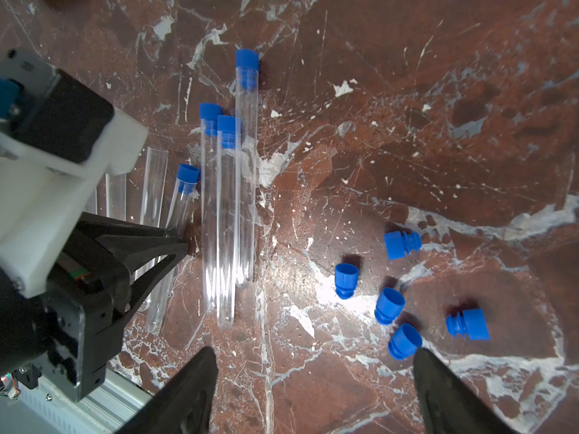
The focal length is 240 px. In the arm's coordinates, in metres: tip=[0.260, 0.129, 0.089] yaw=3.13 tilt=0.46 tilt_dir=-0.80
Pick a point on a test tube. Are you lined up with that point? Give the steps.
Test tube: pixel (211, 110)
Where the gripper would land: (349, 285)
Gap right in the picture: about -0.103 m
Gap up in the picture: about 0.110 m
Picture right, in the arm's axes = (cos(yaw), sin(yaw)) = (cos(3.13), sin(3.13)) = (-1.000, 0.012)
Picture up, in the arm's axes = (-sin(yaw), cos(yaw)) = (-0.012, -1.000)
Move = gap right * picture right + gap up * picture up = -0.103 * (-1.000, 0.012) + 0.110 * (-0.012, -1.000) = (0.102, -0.111) m
Goal = tip + move = (0.260, 0.129) + (0.102, -0.111) = (0.362, 0.018) m
Length of the move = sqrt(0.102^2 + (-0.111)^2) = 0.151 m
Lined up (within 0.02 m)? 0.151 >= 0.02, so no
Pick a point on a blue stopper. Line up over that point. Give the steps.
Blue stopper: pixel (346, 270)
Where the gripper would land: (349, 285)
Gap right in the picture: about -0.003 m
Gap up in the picture: about 0.009 m
Picture right, in the arm's axes = (cos(yaw), sin(yaw)) = (cos(3.13), sin(3.13)) = (-1.000, 0.012)
Picture up, in the arm's axes = (-sin(yaw), cos(yaw)) = (-0.012, -1.000)
Move = gap right * picture right + gap up * picture up = -0.003 * (-1.000, 0.012) + 0.009 * (-0.012, -1.000) = (0.003, -0.009) m
Goal = tip + move = (0.260, 0.129) + (0.003, -0.009) = (0.263, 0.120) m
Length of the move = sqrt(0.003^2 + (-0.009)^2) = 0.009 m
Lined up to begin with (within 0.02 m)? 0.009 < 0.02, so yes
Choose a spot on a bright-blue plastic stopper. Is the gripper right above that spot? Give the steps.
Bright-blue plastic stopper: pixel (469, 323)
Where the gripper would land: (349, 285)
Gap right in the picture: about 0.069 m
Gap up in the picture: about -0.011 m
Picture right, in the arm's axes = (cos(yaw), sin(yaw)) = (cos(3.13), sin(3.13)) = (-1.000, 0.012)
Picture up, in the arm's axes = (-sin(yaw), cos(yaw)) = (-0.012, -1.000)
Move = gap right * picture right + gap up * picture up = 0.069 * (-1.000, 0.012) + (-0.011) * (-0.012, -1.000) = (-0.069, 0.012) m
Goal = tip + move = (0.260, 0.129) + (-0.069, 0.012) = (0.191, 0.141) m
Length of the move = sqrt((-0.069)^2 + 0.012^2) = 0.070 m
Lined up (within 0.02 m)? 0.070 >= 0.02, so no
